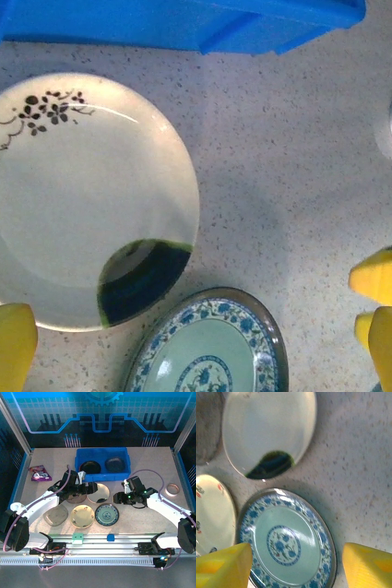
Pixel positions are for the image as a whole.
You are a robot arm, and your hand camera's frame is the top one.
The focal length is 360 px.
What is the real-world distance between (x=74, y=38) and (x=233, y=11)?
10.1 centimetres

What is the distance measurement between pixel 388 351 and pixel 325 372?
0.309m

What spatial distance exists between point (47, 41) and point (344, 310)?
0.370 m

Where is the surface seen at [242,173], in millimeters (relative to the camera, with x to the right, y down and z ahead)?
(40, -19, 312)

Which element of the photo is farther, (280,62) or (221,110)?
(280,62)

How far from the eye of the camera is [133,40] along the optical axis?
243 mm

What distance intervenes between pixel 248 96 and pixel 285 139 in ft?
0.196

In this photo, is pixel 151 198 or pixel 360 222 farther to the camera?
pixel 360 222

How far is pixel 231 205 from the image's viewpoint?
0.988ft

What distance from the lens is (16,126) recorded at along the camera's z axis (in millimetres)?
200

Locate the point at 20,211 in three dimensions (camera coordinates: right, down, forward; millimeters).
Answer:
(-98, 9, 201)

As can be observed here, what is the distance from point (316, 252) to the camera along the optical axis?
366 mm

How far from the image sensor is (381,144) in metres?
0.483

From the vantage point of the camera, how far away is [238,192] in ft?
1.009

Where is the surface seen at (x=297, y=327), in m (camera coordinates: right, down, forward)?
(0.095, 0.123, 0.334)

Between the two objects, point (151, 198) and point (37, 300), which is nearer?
point (37, 300)

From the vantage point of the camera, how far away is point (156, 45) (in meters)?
0.263

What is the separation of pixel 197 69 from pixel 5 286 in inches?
8.31

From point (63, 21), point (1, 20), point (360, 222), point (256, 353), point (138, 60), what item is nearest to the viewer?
point (1, 20)

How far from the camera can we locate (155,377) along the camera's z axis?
0.235 metres

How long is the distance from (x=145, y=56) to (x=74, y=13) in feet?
0.276

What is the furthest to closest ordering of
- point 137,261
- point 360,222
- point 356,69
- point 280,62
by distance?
point 356,69, point 360,222, point 280,62, point 137,261

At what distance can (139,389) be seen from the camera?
0.727 feet
